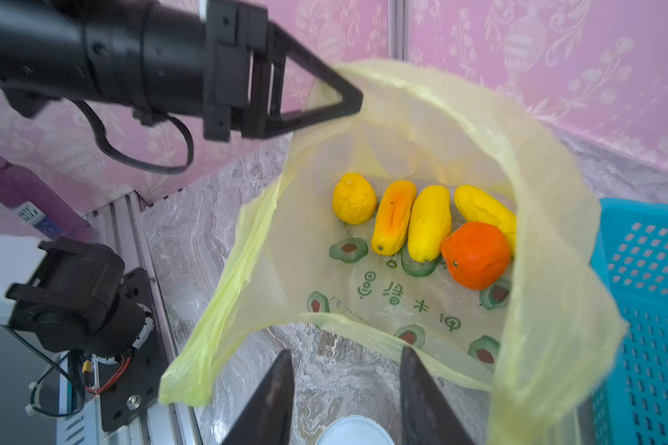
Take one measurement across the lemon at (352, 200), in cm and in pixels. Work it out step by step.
Real size ≈ 6.7 cm
Endpoints: (337, 216), (370, 183)
Size in the image = √((370 - 337)² + (216 - 183)²) = 47 px
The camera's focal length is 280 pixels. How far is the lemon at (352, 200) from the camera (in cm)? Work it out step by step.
Depth = focal length × real size / size in the image = 280 × 6.7 / 47 = 39.9 cm
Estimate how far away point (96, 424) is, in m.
0.315
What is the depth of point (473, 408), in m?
0.282
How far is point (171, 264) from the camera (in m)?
0.449
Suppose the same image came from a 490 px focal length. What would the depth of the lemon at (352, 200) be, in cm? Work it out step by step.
Depth = focal length × real size / size in the image = 490 × 6.7 / 47 = 69.9 cm
